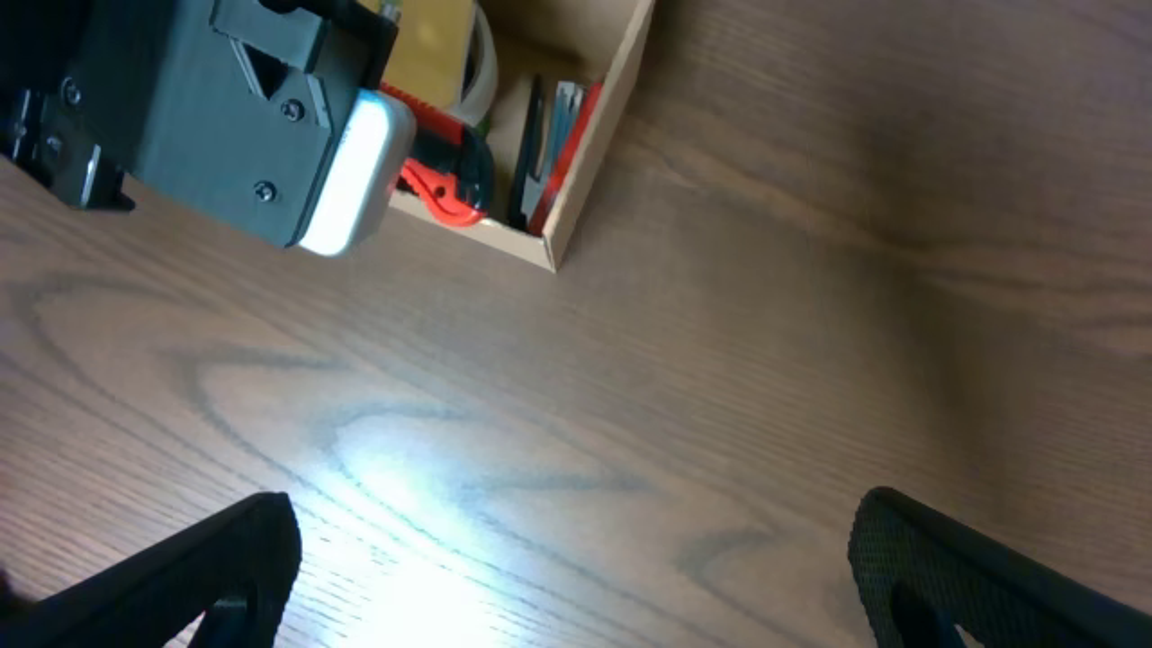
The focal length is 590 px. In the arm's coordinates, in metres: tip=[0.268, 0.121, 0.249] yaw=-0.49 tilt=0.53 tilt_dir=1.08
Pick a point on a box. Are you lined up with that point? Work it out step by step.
Box: pixel (566, 38)
Spot straight below the gripper: (572, 424)
Gap right in the picture ≈ -0.006 m
Gap up in the picture ≈ 0.229 m
Picture right, in the arm's axes = (cos(yaw), sin(yaw)) = (cos(-0.49), sin(-0.49)) = (0.882, -0.471)
Picture up, in the arm's axes = (-sin(yaw), cos(yaw)) = (0.471, 0.882)
Move = gap right * picture right + gap up * picture up = -0.006 * (0.882, -0.471) + 0.229 * (0.471, 0.882) = (0.103, 0.205) m
New position = tip + move = (0.268, 0.121) + (0.103, 0.205) = (0.371, 0.326) m
Length of the move = sqrt(0.103^2 + 0.205^2) = 0.229 m
Lined up (within 0.02 m)? 0.229 >= 0.02, so no
